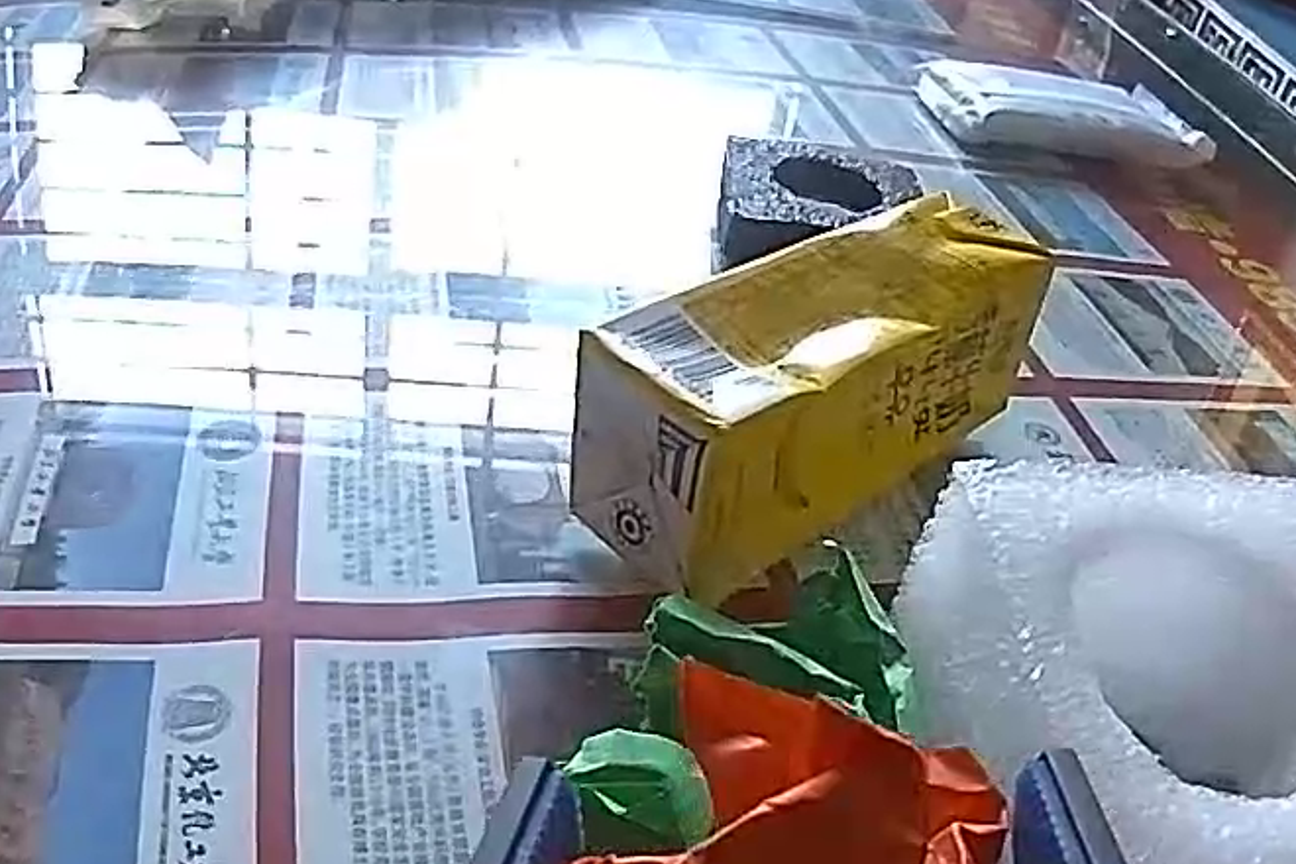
<question>Suppose the white foam block near <1067, 599> gets bumped rightward in the photo. Does that move it toward the centre?
1. yes
2. no</question>
<answer>2</answer>
<question>Is there more horizontal room between the white foam block near <1067, 599> and the left edge of the photo than between it and the right edge?
1. yes
2. no</question>
<answer>1</answer>
